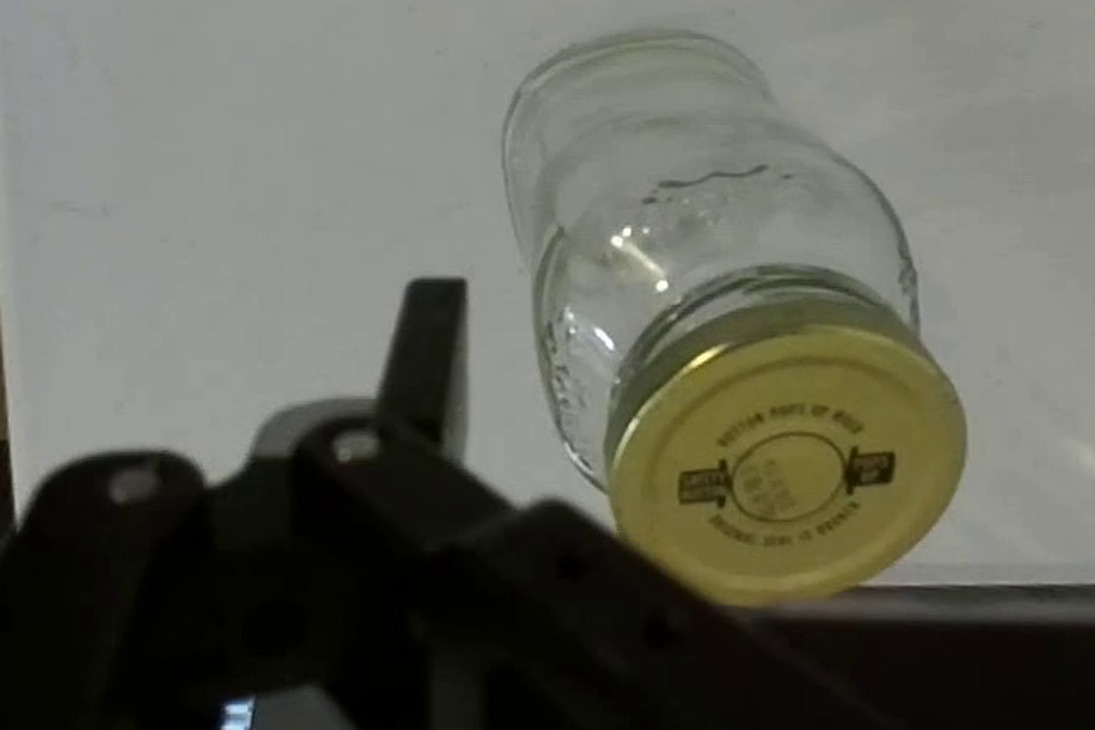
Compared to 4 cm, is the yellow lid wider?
yes
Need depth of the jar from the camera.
About 21.7 cm from the camera.
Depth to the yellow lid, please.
Looks like 22.3 cm.
